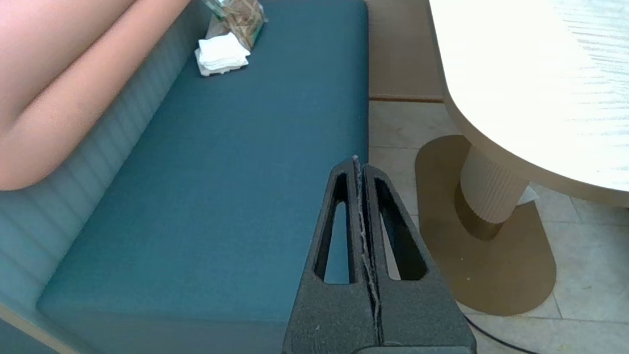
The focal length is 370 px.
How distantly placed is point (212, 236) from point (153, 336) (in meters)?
0.190

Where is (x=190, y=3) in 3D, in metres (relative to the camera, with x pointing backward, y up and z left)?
(-1.045, 0.485, 0.346)

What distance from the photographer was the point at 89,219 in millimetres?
664

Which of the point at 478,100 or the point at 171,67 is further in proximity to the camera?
the point at 171,67

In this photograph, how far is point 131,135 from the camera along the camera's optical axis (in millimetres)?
790

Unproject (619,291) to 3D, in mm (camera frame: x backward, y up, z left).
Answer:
(-995, -323, -859)

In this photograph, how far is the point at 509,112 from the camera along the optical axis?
0.378 m

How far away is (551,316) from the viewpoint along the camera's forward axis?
3.129ft

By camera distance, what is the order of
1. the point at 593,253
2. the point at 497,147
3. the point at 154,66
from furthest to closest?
the point at 593,253 > the point at 154,66 > the point at 497,147

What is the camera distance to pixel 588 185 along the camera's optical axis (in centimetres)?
31.1

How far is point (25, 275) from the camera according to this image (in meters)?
0.540

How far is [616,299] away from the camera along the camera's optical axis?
3.216 feet

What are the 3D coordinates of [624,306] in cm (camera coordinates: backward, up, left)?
(-96.7, -35.3, -85.0)

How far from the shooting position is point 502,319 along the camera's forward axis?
95.5cm

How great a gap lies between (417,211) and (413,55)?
2.193ft

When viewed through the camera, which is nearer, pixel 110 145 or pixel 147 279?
pixel 147 279

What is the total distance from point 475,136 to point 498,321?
791 mm

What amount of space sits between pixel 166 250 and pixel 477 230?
2.848ft

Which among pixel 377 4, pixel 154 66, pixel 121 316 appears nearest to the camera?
pixel 121 316

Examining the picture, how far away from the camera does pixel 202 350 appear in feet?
2.100

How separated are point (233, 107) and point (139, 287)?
1.516 feet

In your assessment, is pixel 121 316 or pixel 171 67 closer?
pixel 121 316

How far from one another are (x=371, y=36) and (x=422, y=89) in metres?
0.328
